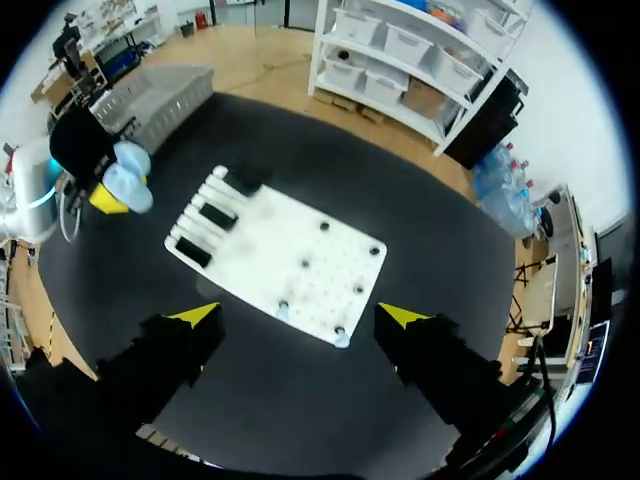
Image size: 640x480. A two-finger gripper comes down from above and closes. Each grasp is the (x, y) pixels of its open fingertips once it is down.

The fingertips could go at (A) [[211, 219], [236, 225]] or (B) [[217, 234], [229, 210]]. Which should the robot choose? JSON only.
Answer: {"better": "B", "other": "too_narrow"}

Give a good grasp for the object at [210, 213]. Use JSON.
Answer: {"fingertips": [[214, 233], [228, 208]]}

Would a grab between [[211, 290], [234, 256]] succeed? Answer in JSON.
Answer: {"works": false, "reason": "slips"}

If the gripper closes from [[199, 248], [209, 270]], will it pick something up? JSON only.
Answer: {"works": false, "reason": "too_narrow"}

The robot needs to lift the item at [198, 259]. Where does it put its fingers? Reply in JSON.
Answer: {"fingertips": [[191, 268], [205, 242]]}

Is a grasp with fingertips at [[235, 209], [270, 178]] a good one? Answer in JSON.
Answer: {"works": true}

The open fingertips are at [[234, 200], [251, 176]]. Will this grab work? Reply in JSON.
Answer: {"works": true}

